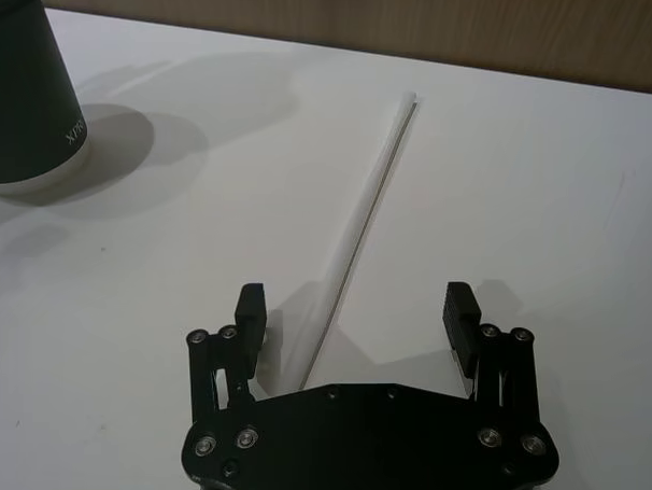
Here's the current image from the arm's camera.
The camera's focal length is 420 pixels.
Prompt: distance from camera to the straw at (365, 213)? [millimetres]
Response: 227 millimetres.

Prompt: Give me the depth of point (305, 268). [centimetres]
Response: 20.6 centimetres.

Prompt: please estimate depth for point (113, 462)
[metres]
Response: 0.148 metres.

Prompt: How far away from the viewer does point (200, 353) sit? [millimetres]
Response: 148 millimetres.

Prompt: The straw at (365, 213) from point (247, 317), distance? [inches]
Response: 3.7 inches.

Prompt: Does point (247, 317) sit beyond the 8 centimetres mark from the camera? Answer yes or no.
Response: Yes.

